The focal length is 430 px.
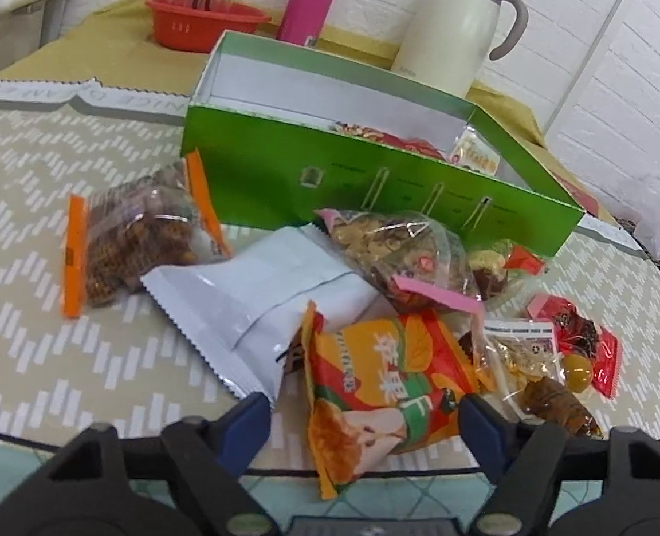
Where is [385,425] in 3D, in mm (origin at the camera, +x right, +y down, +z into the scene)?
(20, 58, 148)

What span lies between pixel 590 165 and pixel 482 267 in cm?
84.8

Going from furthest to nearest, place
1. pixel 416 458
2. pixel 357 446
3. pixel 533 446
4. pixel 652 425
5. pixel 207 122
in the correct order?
pixel 652 425 → pixel 207 122 → pixel 416 458 → pixel 357 446 → pixel 533 446

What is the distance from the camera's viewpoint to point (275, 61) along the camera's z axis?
0.373 meters

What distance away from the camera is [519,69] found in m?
0.711

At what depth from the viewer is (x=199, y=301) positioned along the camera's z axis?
0.170 metres

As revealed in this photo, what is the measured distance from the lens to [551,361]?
0.226m

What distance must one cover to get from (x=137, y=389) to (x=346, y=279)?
10.5 cm

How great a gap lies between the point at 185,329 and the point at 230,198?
96 millimetres

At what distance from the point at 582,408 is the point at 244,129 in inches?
8.65

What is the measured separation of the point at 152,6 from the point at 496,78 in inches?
24.28

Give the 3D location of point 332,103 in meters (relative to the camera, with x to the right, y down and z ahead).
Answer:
(0.000, -0.166, 0.411)

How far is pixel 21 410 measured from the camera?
12.5 cm

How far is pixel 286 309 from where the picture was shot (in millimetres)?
170

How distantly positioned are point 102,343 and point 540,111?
0.885 m

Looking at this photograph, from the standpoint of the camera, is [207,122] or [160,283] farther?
[207,122]

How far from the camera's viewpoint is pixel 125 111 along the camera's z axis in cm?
32.0

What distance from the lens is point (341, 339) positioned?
163 millimetres

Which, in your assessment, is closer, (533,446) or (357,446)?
(533,446)

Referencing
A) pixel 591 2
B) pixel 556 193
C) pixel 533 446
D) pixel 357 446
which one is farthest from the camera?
pixel 591 2

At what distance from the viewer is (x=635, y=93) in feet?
2.393

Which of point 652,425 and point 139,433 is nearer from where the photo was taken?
point 139,433

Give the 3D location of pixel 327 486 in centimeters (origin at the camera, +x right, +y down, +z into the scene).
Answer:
(-0.2, 7.5, 13.4)
